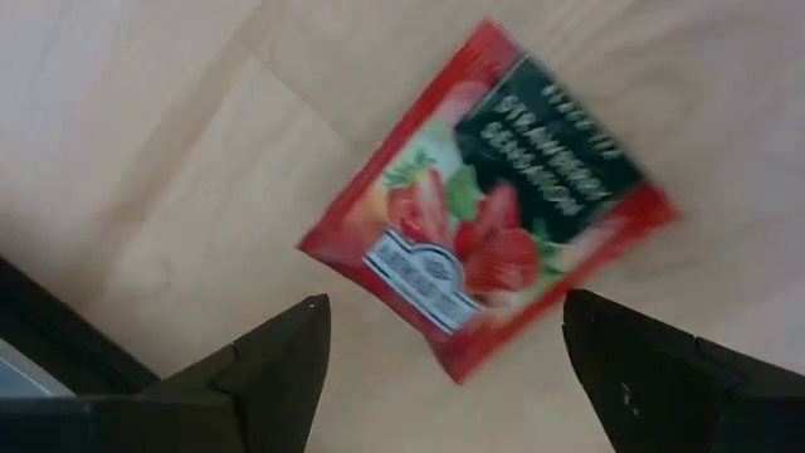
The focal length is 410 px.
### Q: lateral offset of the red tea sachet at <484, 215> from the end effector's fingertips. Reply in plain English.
In the left-right direction, the red tea sachet at <484, 215> is displaced from the claw by 0.4 inches right.

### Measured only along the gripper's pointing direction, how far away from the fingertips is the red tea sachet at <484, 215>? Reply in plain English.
Projected onto the approach axis, the distance from the fingertips to the red tea sachet at <484, 215> comes to 0.3 inches.

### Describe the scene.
A red sachet with strawberry pictures and a dark green label lies on a pale wood-look surface. Two black gripper fingers reach in from the bottom of the view. Part of a dark-edged object shows at the lower left.

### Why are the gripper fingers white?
The gripper fingers aren't white; they are black.

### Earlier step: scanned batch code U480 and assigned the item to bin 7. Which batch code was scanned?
Batch code U480

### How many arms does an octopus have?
An octopus has eight arms.

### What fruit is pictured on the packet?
The packet is printed with red strawberries and green leaves.

